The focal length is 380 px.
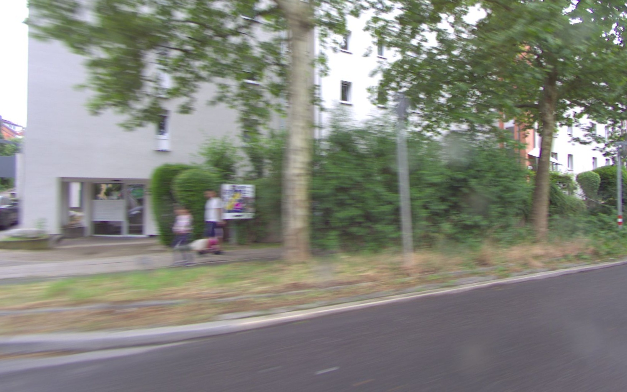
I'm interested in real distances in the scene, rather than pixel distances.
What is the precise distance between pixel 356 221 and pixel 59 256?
8203 mm

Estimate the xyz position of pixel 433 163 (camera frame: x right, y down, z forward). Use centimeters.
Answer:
(249, -66, 775)

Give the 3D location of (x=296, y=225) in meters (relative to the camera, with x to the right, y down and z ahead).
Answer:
(-0.29, 0.49, 6.49)

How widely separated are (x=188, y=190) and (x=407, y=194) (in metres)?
7.12

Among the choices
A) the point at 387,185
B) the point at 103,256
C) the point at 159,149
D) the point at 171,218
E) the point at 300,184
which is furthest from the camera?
the point at 159,149

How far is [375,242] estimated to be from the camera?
286 inches

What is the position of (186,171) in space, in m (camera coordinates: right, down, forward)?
(-3.91, -0.73, 11.88)

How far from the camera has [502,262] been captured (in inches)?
277

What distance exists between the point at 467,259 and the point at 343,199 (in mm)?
2555

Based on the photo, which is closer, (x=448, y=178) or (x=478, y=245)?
(x=478, y=245)

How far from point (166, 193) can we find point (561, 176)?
20815mm

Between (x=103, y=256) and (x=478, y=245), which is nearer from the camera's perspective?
(x=478, y=245)

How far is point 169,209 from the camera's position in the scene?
1228cm

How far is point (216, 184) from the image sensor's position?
12.5 m

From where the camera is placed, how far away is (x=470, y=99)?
8754 millimetres

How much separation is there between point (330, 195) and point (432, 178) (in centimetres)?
213

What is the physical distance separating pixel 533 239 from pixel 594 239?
134cm

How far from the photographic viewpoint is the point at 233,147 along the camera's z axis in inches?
539

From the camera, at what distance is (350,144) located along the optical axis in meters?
7.30

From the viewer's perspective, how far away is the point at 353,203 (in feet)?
23.4

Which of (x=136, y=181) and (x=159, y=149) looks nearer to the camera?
(x=159, y=149)

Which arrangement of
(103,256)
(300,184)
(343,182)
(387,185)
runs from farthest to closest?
(103,256) → (387,185) → (343,182) → (300,184)

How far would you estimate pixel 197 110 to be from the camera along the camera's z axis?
15.4 metres
